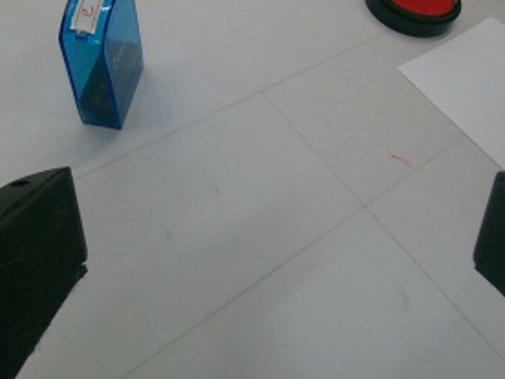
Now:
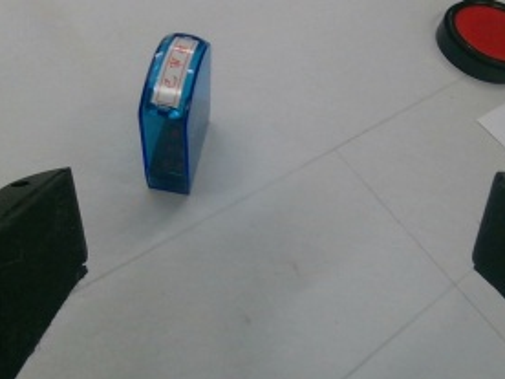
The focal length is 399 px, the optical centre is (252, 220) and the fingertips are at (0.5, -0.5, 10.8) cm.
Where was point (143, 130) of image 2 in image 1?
[67, 60]
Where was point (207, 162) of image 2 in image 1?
[139, 101]
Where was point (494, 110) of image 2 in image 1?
[414, 60]
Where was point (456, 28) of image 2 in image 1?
out of view
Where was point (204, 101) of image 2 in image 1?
[133, 44]
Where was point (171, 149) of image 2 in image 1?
[102, 87]
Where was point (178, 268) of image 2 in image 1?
[107, 191]
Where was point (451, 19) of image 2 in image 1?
out of view
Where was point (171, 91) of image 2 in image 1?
[88, 19]
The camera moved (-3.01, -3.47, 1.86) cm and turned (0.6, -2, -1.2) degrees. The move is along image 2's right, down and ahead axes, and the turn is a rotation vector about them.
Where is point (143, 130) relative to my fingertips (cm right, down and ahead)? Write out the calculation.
In image 1: (67, 60)
Lens distortion: small
With the camera's turn undone = (67, 60) rotated by (-0.6, 2, 1.2) degrees = (88, 64)
Parallax in y = 64 − 130 = -66 px
Pixels from centre = 64 − 220 = -156 px
Depth = (focal length × move down − pixels from centre × move ahead) ÷ parallax = (399 × (-3.47) − (-156) × 1.86) ÷ (-66) = (-1384.53 − (-290.16)) ÷ (-66) = -1094.37 ÷ (-66) = 16.6 cm
Right of the camera = (x − centre x) × depth ÷ focal length = (143 − 252) × 16.6 ÷ 399 = -4.5 cm
Down from the camera = (y − centre y) × depth ÷ focal length = (130 − 220) × 16.6 ÷ 399 = -3.7 cm
Offset = (right, down, depth) − fingertips = (-4.5, -3.7, 16.6) − (0.5, -0.5, 10.8) = (-5.0, -3.2, 5.8) cm
If I closed now, would that point be between the fingertips? no
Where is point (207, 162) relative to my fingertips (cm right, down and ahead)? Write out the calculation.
In image 1: (139, 101)
Lens distortion: small
With the camera's turn undone = (139, 101) rotated by (-0.6, 2, 1.2) degrees = (157, 104)
Parallax in y = 104 − 162 = -58 px
Pixels from centre = 104 − 220 = -116 px
Depth = (focal length × move down − pixels from centre × move ahead) ÷ parallax = (399 × (-3.47) − (-116) × 1.86) ÷ (-58) = (-1384.53 − (-215.76)) ÷ (-58) = -1168.77 ÷ (-58) = 20.2 cm
Right of the camera = (x − centre x) × depth ÷ focal length = (207 − 252) × 20.2 ÷ 399 = -2.3 cm
Down from the camera = (y − centre y) × depth ÷ focal length = (162 − 220) × 20.2 ÷ 399 = -2.9 cm
Offset = (right, down, depth) − fingertips = (-2.3, -2.9, 20.2) − (0.5, -0.5, 10.8) = (-2.8, -2.4, 9.4) cm
If I closed now, would that point be between the fingertips? no
